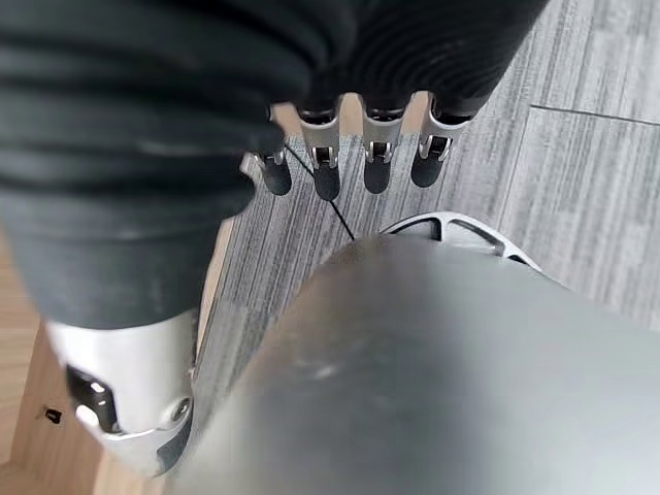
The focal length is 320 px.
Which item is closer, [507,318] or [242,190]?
[242,190]

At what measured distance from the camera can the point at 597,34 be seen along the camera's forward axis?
0.573m

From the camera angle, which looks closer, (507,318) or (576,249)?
(507,318)

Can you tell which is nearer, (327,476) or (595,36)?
(327,476)

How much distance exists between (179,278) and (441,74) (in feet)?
0.278

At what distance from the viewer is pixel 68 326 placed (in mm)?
66

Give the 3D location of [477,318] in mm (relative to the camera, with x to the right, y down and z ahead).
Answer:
(59, 20, 116)

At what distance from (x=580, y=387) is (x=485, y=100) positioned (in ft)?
0.323

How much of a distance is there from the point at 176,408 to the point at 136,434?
0.011 m

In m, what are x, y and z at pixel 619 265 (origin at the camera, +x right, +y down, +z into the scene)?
(0.525, 0.005, 0.550)

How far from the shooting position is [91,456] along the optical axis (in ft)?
2.106

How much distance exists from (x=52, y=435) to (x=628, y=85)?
1301 mm

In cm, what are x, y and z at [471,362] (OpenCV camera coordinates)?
(4.8, 3.1, 9.9)

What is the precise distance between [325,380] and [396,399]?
2.1 centimetres

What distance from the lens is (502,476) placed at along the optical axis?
0.072 meters

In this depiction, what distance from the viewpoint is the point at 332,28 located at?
0.214 feet

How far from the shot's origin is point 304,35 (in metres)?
0.061

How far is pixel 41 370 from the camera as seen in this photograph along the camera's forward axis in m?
0.684

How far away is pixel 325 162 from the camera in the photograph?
171 mm

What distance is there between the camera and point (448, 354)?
0.101 m

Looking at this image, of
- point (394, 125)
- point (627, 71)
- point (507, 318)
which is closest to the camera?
point (507, 318)

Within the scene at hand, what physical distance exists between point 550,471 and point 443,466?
0.081 ft

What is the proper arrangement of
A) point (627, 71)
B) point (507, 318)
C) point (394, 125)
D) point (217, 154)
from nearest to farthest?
point (217, 154) → point (507, 318) → point (394, 125) → point (627, 71)
